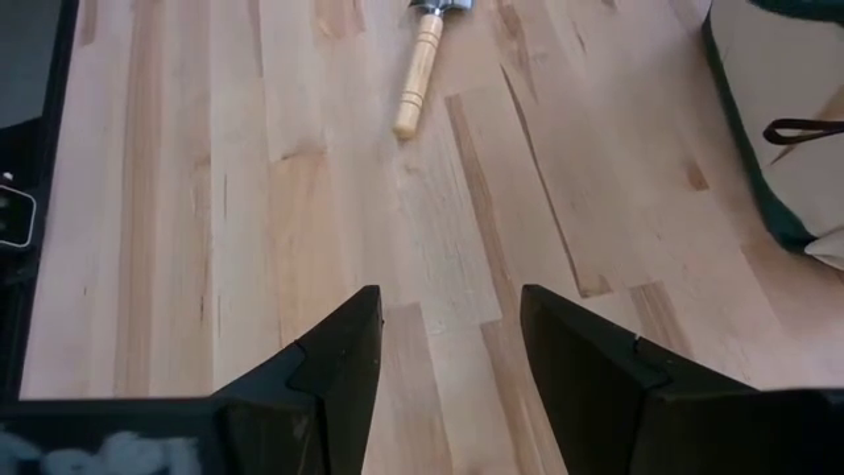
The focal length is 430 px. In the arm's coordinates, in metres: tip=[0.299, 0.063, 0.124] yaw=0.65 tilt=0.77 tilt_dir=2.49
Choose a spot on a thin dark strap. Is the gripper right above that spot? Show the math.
Thin dark strap: at (822, 127)
Where the gripper would land: (501, 357)
Error right in the image ≈ 0.145 m
Error up in the image ≈ 0.086 m
Image right, in the arm's axes = (cos(yaw), sin(yaw)) = (cos(0.65), sin(0.65)) = (0.796, 0.605)
Image up, in the arm's axes = (-sin(yaw), cos(yaw)) = (-0.605, 0.796)
Move = error right × image right + error up × image up = 0.145 × (0.796, 0.605) + 0.086 × (-0.605, 0.796) = (0.063, 0.156) m
Target = tip + move = (0.299, 0.063) + (0.063, 0.156) = (0.362, 0.219) m
Distance to move = √(0.063² + 0.156²) = 0.168 m
Lined up (within 0.02 m)? 0.168 ≥ 0.02, so no
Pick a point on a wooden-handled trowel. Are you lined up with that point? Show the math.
Wooden-handled trowel: at (414, 86)
Where the gripper would land: (501, 357)
Error right in the image ≈ -0.045 m
Error up in the image ≈ 0.172 m
Image right, in the arm's axes = (cos(yaw), sin(yaw)) = (cos(0.65), sin(0.65)) = (0.796, 0.605)
Image up, in the arm's axes = (-sin(yaw), cos(yaw)) = (-0.605, 0.796)
Move = error right × image right + error up × image up = -0.045 × (0.796, 0.605) + 0.172 × (-0.605, 0.796) = (-0.140, 0.110) m
Target = tip + move = (0.299, 0.063) + (-0.140, 0.110) = (0.159, 0.173) m
Distance to move = √((-0.140)² + 0.110²) = 0.178 m
Lined up (within 0.02 m)? 0.178 ≥ 0.02, so no
